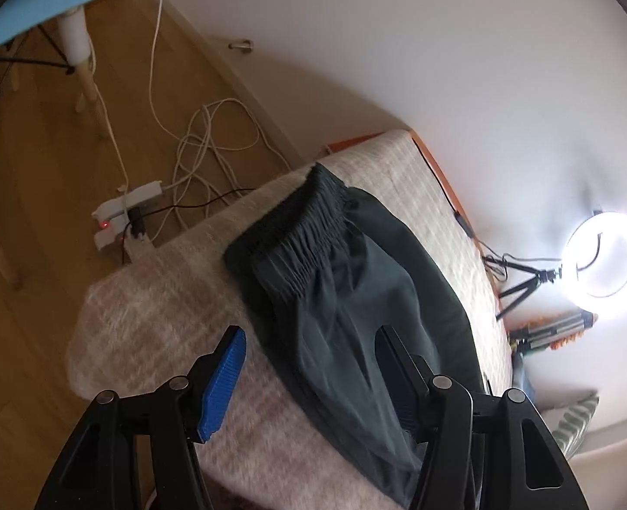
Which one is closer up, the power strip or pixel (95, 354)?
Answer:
Pixel (95, 354)
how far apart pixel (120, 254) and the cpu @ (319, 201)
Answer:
I don't see the cpu anywhere in the frame.
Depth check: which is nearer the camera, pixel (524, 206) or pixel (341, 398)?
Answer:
Pixel (341, 398)
